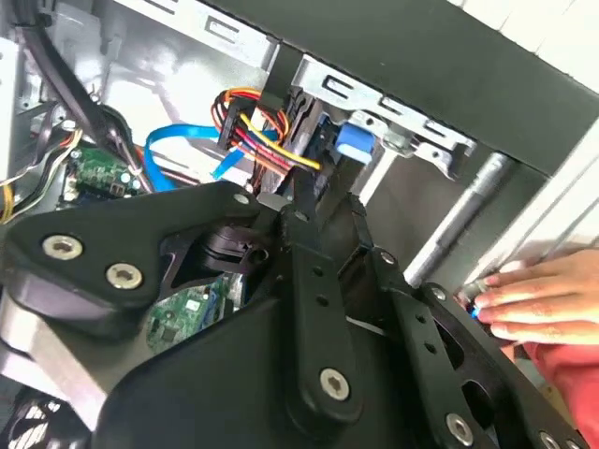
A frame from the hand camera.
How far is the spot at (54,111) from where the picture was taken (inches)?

Roughly 8.8in from the viewpoint.

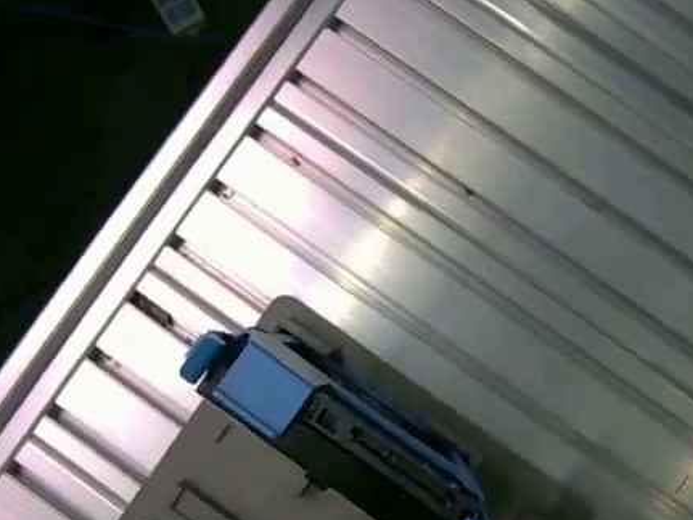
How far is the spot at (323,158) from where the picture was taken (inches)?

Roughly 15.1in from the viewpoint.

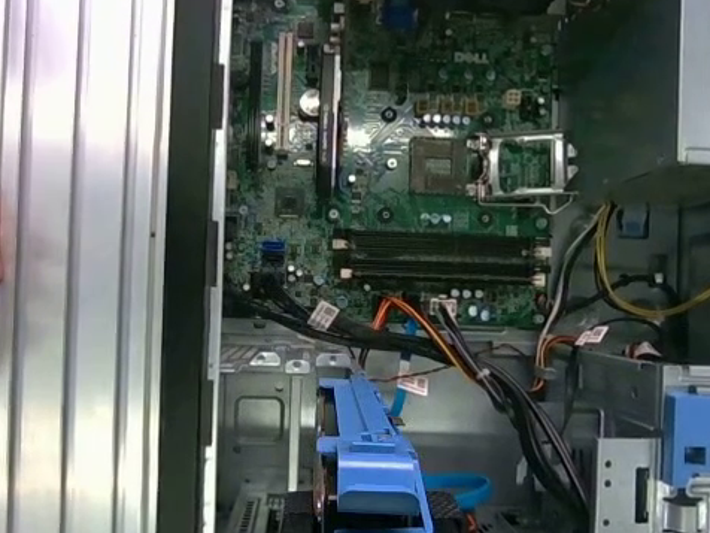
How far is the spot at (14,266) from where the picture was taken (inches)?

Roughly 17.2in from the viewpoint.

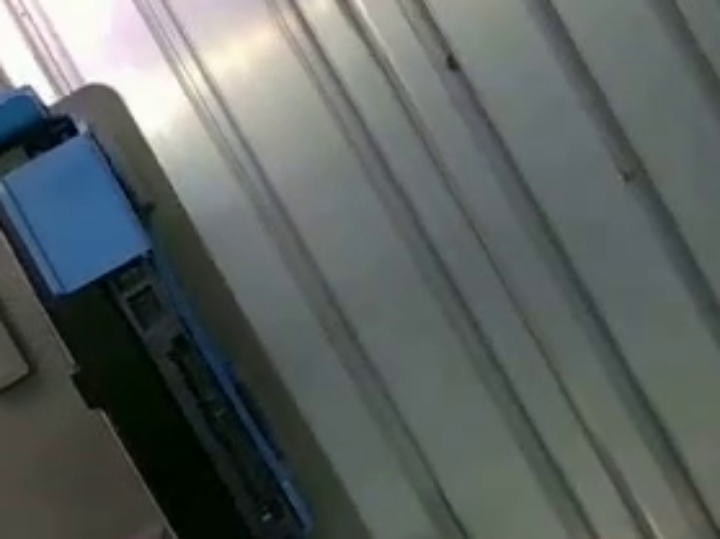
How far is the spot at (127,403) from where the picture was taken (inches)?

Roughly 7.8in from the viewpoint.

